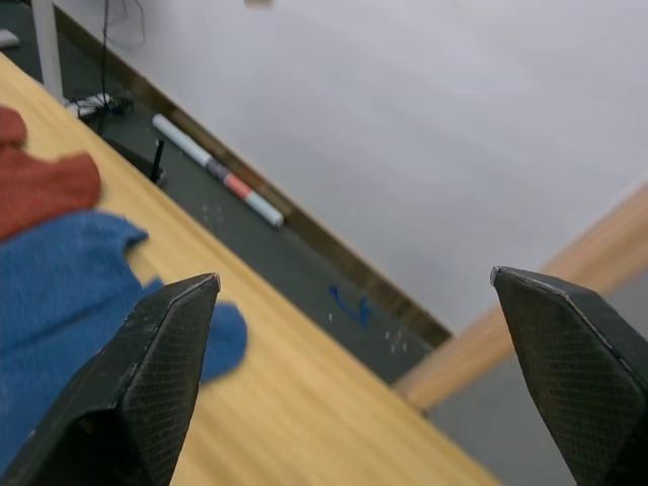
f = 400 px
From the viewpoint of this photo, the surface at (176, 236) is 349 mm away.
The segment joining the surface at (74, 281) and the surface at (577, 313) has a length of 304 mm.
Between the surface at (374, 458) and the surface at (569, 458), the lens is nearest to the surface at (569, 458).
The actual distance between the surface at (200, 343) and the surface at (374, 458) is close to 249 mm.
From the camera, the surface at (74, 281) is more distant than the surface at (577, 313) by 207 mm.
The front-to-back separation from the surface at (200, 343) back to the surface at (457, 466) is 220 mm.
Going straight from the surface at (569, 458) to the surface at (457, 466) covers 281 mm.
